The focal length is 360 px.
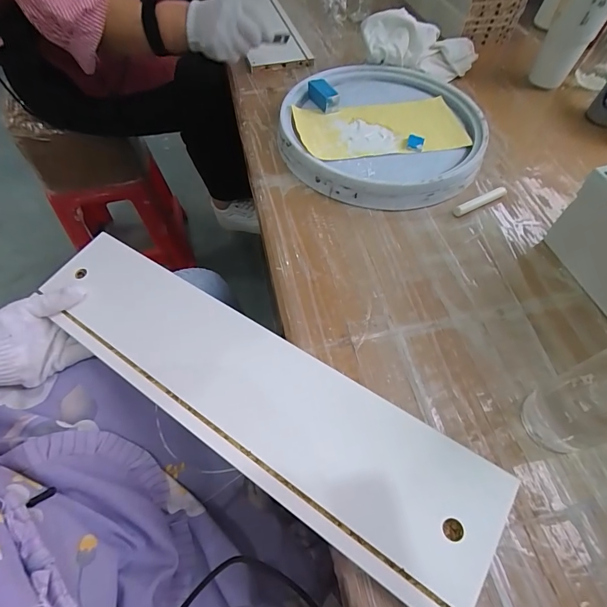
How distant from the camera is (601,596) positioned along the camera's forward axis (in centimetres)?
26.8

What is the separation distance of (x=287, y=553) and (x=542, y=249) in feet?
1.545

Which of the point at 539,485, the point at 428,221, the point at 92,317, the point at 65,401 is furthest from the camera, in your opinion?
the point at 428,221

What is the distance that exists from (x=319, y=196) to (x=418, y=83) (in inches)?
13.18

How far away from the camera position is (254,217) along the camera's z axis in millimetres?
1142

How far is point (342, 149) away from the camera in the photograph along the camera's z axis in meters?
0.518

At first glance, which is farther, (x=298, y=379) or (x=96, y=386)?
(x=96, y=386)

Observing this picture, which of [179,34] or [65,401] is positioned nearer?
[65,401]

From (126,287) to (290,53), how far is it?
0.546 metres

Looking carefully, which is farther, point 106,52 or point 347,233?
point 106,52

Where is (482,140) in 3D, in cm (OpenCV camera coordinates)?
(25.3, -23.0, 51.1)

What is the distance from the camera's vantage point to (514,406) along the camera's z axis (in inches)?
13.48

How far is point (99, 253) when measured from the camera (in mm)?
445

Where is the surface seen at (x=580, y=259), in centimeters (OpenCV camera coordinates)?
(32.0, -5.1, 41.9)

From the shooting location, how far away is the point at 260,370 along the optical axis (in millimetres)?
358

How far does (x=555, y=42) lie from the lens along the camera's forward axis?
61.1 cm

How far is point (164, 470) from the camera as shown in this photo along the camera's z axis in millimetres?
418

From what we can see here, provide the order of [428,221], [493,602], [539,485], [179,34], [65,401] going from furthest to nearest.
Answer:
[179,34] > [428,221] > [65,401] > [539,485] > [493,602]

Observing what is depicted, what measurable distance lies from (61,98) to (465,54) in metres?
0.827

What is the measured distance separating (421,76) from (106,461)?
75.1cm

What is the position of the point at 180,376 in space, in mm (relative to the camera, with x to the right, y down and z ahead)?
(-129, 77, 379)

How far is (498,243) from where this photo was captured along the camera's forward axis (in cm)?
45.9

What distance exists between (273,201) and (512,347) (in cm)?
33.5
